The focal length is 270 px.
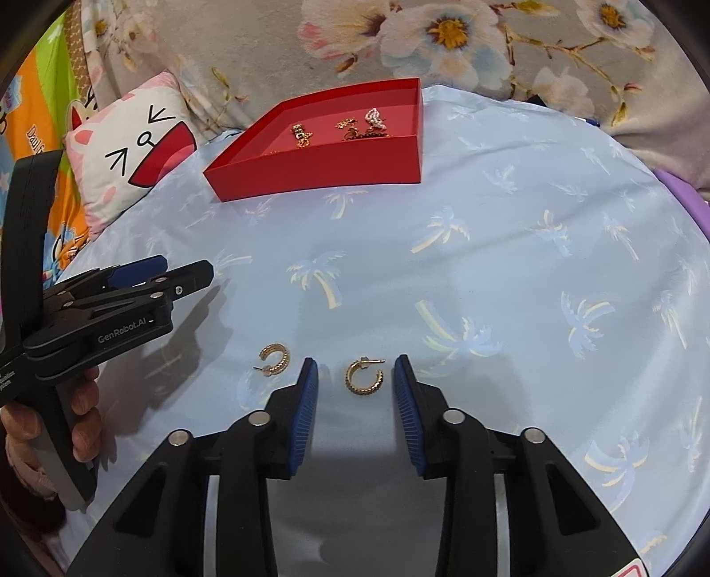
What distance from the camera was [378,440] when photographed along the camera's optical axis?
0.353ft

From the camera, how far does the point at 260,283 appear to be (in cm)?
18.7

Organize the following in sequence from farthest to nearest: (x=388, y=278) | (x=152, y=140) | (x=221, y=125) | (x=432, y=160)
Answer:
(x=221, y=125)
(x=152, y=140)
(x=432, y=160)
(x=388, y=278)

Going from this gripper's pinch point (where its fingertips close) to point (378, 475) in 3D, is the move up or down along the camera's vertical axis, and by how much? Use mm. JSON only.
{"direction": "down", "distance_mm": 37}

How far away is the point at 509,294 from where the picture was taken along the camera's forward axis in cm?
14.3

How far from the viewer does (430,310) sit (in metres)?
0.147

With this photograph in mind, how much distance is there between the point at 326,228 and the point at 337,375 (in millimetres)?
125

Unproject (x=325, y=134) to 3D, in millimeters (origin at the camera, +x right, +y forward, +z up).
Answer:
(-46, 348, 239)

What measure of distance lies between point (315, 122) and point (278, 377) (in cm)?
41.9

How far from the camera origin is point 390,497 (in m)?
0.090

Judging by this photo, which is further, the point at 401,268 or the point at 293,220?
the point at 293,220

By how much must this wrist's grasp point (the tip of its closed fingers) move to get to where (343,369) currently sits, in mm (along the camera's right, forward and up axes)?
(-8, 4, 1)

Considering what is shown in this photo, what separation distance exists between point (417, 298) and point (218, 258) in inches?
6.76

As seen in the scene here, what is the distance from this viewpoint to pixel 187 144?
0.478m

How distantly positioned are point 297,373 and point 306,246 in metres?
0.103

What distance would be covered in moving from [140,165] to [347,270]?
0.597 metres

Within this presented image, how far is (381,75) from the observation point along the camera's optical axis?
0.382 m

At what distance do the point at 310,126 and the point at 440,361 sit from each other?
41.5 cm

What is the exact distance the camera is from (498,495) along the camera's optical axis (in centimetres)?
8.0

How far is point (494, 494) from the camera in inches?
1.75

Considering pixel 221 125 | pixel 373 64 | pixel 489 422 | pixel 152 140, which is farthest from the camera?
pixel 221 125

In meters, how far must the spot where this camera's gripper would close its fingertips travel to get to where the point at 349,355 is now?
0.013

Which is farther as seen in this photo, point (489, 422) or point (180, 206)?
point (180, 206)

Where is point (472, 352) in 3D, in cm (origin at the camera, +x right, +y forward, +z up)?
(5.8, 12.6, -2.7)

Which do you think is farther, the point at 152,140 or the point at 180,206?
the point at 152,140

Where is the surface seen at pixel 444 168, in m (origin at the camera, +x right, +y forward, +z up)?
(0.088, 0.245, 0.130)

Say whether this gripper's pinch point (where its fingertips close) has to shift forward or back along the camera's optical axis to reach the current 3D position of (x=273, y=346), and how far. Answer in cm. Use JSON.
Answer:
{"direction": "forward", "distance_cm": 2.0}
